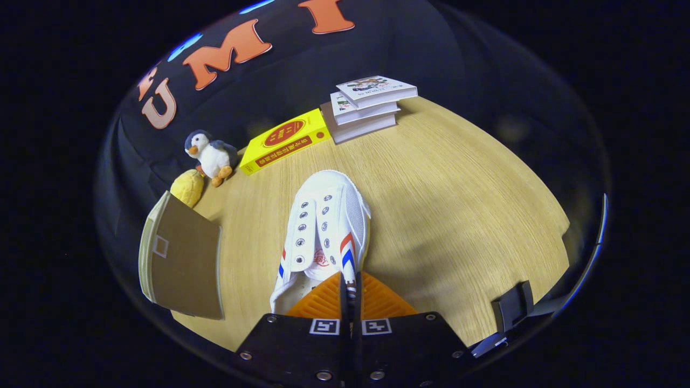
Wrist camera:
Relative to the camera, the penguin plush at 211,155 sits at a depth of 43cm.
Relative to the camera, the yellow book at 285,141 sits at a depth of 42cm.
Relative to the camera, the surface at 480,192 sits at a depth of 22cm.
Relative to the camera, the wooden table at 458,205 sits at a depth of 22cm.
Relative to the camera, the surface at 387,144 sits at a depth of 36cm.
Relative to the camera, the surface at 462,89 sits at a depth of 56cm.
